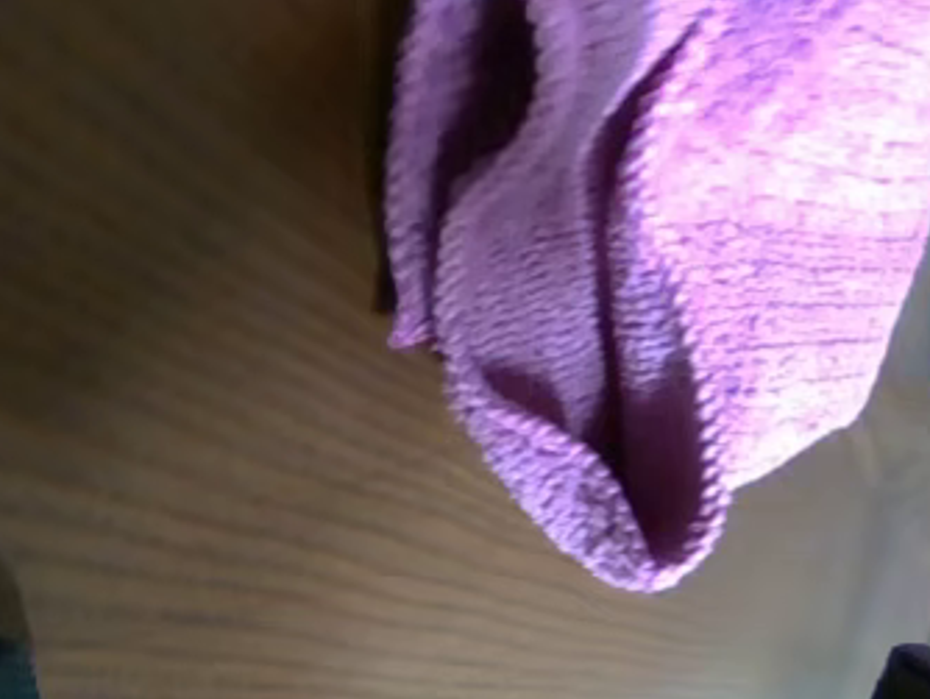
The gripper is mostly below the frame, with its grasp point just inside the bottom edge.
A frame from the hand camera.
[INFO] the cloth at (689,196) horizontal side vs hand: right
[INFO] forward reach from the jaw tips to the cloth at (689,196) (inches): 2.3
